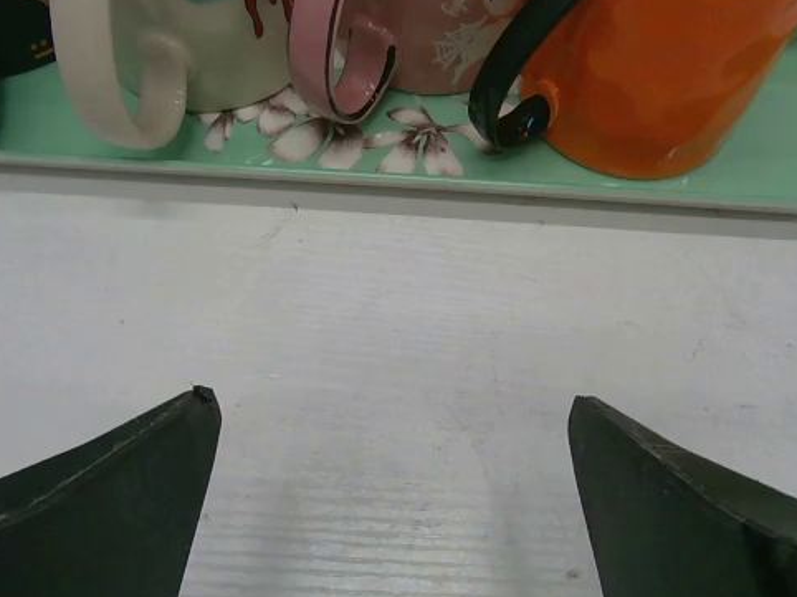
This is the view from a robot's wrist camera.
1. If the picture were gradually cropped from its right side, which of the orange mug at pixel (640, 70) or the pink patterned mug at pixel (420, 2) would survive longer?
the pink patterned mug
2. Would a hand coming straight in from the right edge of the frame pass the orange mug at pixel (640, 70)'s horizontal position before reaching the pink patterned mug at pixel (420, 2)'s?
yes
